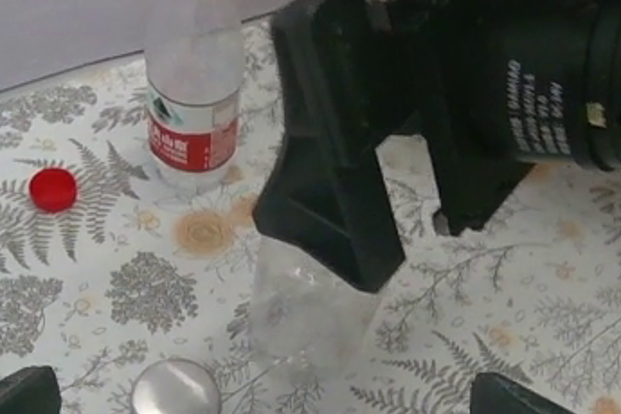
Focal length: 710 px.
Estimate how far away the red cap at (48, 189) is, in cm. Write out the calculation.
Actual size ≈ 3.1 cm
Opposite edges: (29, 189), (76, 189)
Apparent size = 76 - 29 = 47 px
Distance from the camera = focal length · actual size / apparent size = 710 · 3.1 / 47 = 46.8 cm
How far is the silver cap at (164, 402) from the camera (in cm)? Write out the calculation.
Actual size ≈ 5.2 cm
Opposite edges: (132, 402), (220, 402)
Apparent size = 220 - 132 = 88 px
Distance from the camera = focal length · actual size / apparent size = 710 · 5.2 / 88 = 42.0 cm
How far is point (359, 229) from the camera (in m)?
0.236
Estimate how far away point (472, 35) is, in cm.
21.5
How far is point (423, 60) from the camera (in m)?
0.210
